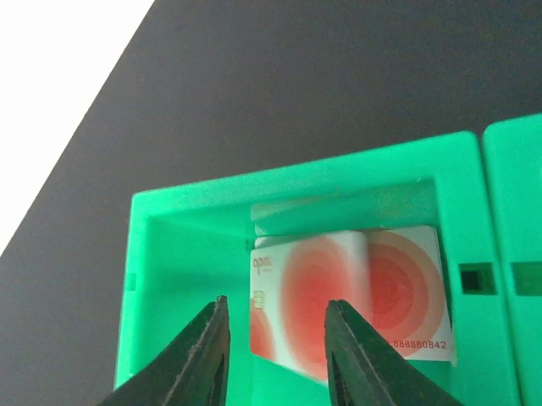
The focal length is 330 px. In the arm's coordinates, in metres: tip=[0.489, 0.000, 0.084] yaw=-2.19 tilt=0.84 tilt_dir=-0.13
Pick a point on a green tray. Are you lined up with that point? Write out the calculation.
Green tray: at (195, 232)
Spot straight below the gripper: (351, 308)
Error right in the picture ~ -0.052 m
Error up in the picture ~ 0.034 m
Picture right, in the arm's axes = (cos(yaw), sin(yaw)) = (cos(-2.19), sin(-2.19)) = (-0.580, -0.814)
Picture up, in the arm's axes = (-sin(yaw), cos(yaw)) = (0.814, -0.580)
Move = error right * picture right + error up * picture up = -0.052 * (-0.580, -0.814) + 0.034 * (0.814, -0.580) = (0.058, 0.023) m
Target = tip + move = (0.489, 0.000) + (0.058, 0.023) = (0.547, 0.023) m
Length of the move = sqrt(0.058**2 + 0.023**2) = 0.062 m
Lined up (within 0.02 m)? 0.062 >= 0.02, so no
